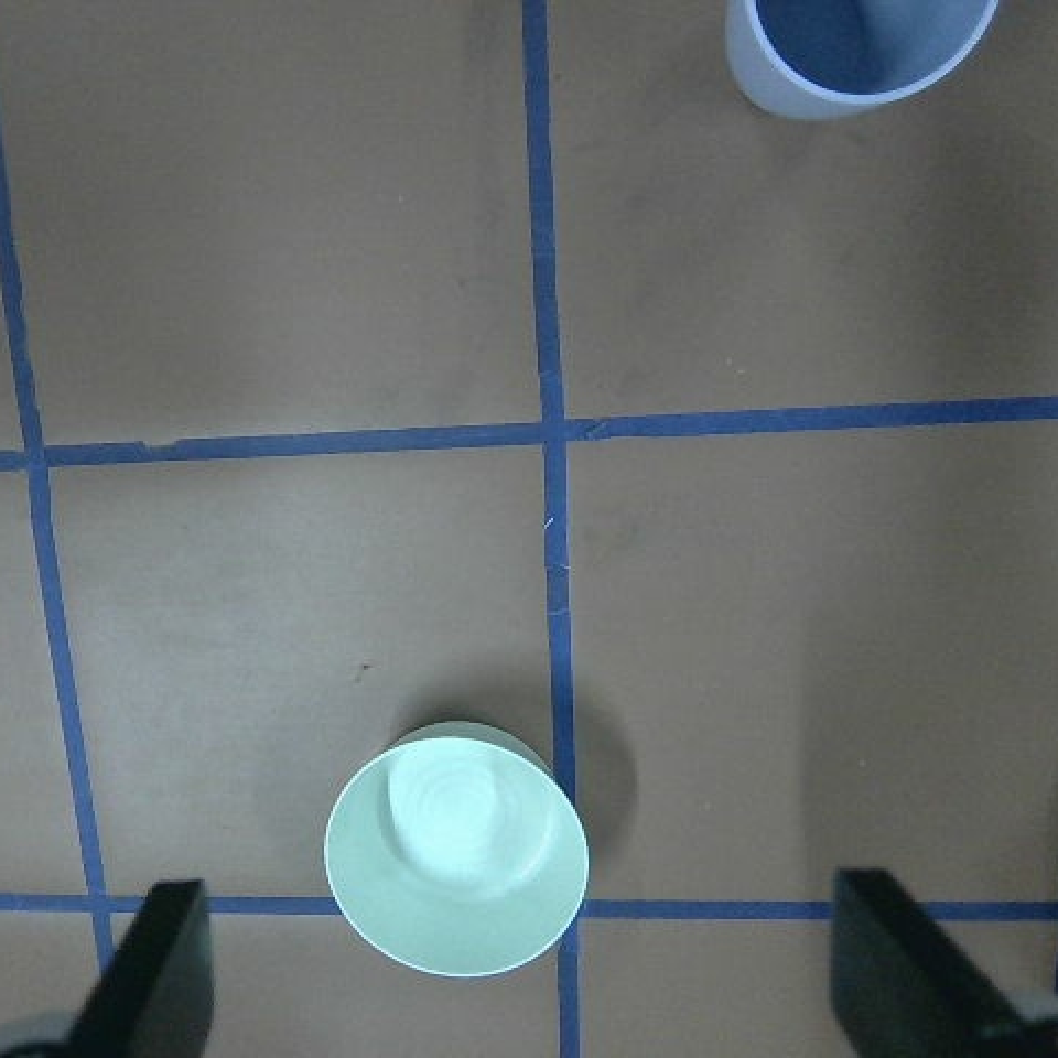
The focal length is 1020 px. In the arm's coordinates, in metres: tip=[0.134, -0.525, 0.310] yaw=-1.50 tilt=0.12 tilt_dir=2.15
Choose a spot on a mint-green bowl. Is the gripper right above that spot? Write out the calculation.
Mint-green bowl: pixel (457, 856)
Going straight down, the gripper lands at: (541, 547)
Gap right in the image ≈ -0.042 m
Gap up in the image ≈ -0.154 m
Image right, in the arm's axes = (cos(yaw), sin(yaw)) = (cos(-1.50), sin(-1.50)) = (0.071, -0.997)
Image up, in the arm's axes = (-sin(yaw), cos(yaw)) = (0.997, 0.071)
Move = gap right × image right + gap up × image up = -0.042 × (0.071, -0.997) + (-0.154) × (0.997, 0.071) = (-0.157, 0.031) m
Goal = tip + move = (0.134, -0.525) + (-0.157, 0.031) = (-0.023, -0.494) m
Length of the move = √((-0.157)² + 0.031²) = 0.160 m
Lined up (within 0.02 m)? 0.160 ≥ 0.02, so no
